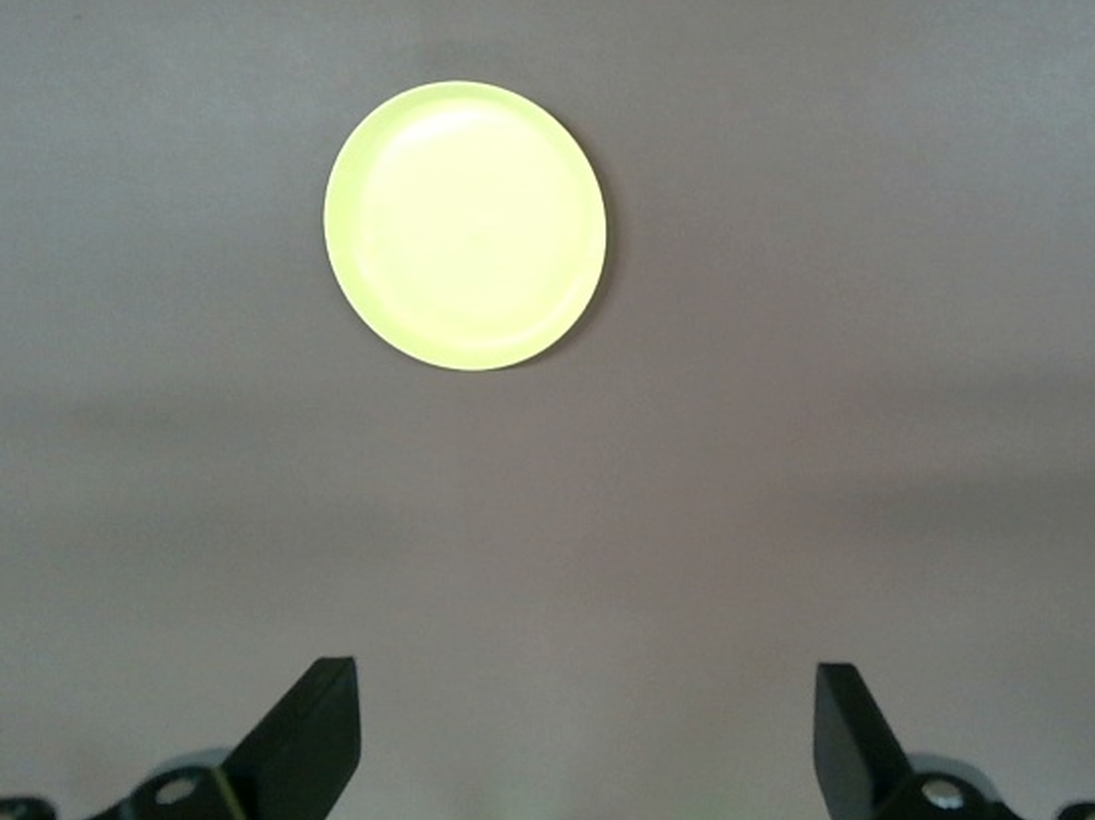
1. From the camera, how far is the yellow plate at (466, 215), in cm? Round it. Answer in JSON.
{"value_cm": 52}
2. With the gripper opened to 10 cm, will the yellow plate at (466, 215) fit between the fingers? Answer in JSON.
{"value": false}
